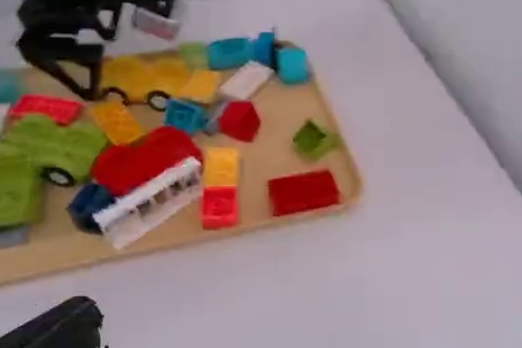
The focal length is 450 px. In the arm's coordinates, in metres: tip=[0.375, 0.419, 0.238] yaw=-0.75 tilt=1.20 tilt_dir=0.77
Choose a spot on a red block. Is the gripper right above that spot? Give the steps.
Red block: at (312, 190)
Spot straight below the gripper: below the picture
Error right in the picture ≈ 0.024 m
Error up in the picture ≈ 0.224 m
Picture right, in the arm's axes = (cos(yaw), sin(yaw)) = (cos(-0.75), sin(-0.75)) = (0.732, -0.682)
Picture up, in the arm's axes = (-sin(yaw), cos(yaw)) = (0.682, 0.732)
Move = error right × picture right + error up × picture up = 0.024 × (0.732, -0.682) + 0.224 × (0.682, 0.732) = (0.170, 0.148) m
Target = tip + move = (0.375, 0.419) + (0.170, 0.148) = (0.545, 0.567) m
Distance to move = √(0.170² + 0.148²) = 0.225 m
Lined up (within 0.02 m)? 0.225 ≥ 0.02, so no
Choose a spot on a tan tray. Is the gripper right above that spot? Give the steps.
Tan tray: at (56, 247)
Spot straight below the gripper: below the picture
Error right in the picture ≈ -0.196 m
Error up in the picture ≈ 0.163 m
Picture right, in the arm's axes = (cos(yaw), sin(yaw)) = (cos(-0.75), sin(-0.75)) = (0.732, -0.682)
Picture up, in the arm's axes = (-sin(yaw), cos(yaw)) = (0.682, 0.732)
Move = error right × picture right + error up × picture up = -0.196 × (0.732, -0.682) + 0.163 × (0.682, 0.732) = (-0.032, 0.253) m
Target = tip + move = (0.375, 0.419) + (-0.032, 0.253) = (0.343, 0.672) m
Distance to move = √((-0.032)² + 0.253²) = 0.255 m
Lined up (within 0.02 m)? 0.255 ≥ 0.02, so no
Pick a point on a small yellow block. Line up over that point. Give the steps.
Small yellow block: at (110, 115)
Spot straight below the gripper: below the picture
Error right in the picture ≈ -0.184 m
Error up in the picture ≈ 0.302 m
Picture right, in the arm's axes = (cos(yaw), sin(yaw)) = (cos(-0.75), sin(-0.75)) = (0.732, -0.682)
Picture up, in the arm's axes = (-sin(yaw), cos(yaw)) = (0.682, 0.732)
Move = error right × picture right + error up × picture up = -0.184 × (0.732, -0.682) + 0.302 × (0.682, 0.732) = (0.071, 0.347) m
Target = tip + move = (0.375, 0.419) + (0.071, 0.347) = (0.446, 0.766) m
Distance to move = √(0.071² + 0.347²) = 0.354 m
Lined up before moving (within 0.02 m)? 0.354 ≥ 0.02, so no
